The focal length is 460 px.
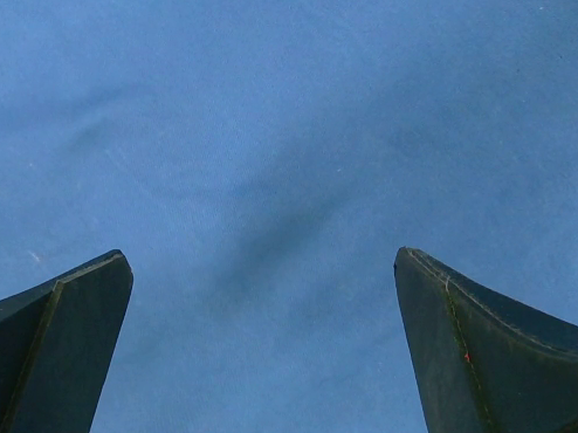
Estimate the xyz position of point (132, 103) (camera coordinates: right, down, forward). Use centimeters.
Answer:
(-8.2, -5.9, 23.7)

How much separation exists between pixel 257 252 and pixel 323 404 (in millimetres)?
86

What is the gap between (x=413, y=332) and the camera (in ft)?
0.433

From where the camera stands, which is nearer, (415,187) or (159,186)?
(415,187)

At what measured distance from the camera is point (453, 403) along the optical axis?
0.340ft

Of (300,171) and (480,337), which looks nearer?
(480,337)

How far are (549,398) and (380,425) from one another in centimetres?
18.7

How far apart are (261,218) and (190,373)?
3.78 inches

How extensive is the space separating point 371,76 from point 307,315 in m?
0.122

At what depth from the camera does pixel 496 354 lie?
83 mm

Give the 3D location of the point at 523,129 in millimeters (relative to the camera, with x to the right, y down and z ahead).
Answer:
(106, -39, 205)

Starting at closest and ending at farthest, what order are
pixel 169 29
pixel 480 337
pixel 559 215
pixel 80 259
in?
pixel 480 337 < pixel 559 215 < pixel 169 29 < pixel 80 259

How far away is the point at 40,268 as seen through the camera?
26.0cm

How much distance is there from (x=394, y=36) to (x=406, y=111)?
0.115 ft

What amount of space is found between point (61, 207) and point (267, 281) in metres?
0.123

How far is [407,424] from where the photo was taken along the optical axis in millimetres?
233

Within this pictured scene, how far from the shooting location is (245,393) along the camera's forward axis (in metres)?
0.248

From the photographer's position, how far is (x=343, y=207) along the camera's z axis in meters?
0.225

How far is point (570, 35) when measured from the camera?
19.7cm

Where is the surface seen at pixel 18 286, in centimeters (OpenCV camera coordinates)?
(-15.8, 4.1, 26.5)

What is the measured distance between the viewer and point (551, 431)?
0.218ft

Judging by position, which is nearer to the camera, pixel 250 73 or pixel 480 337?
pixel 480 337

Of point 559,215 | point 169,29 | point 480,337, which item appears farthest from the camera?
point 169,29
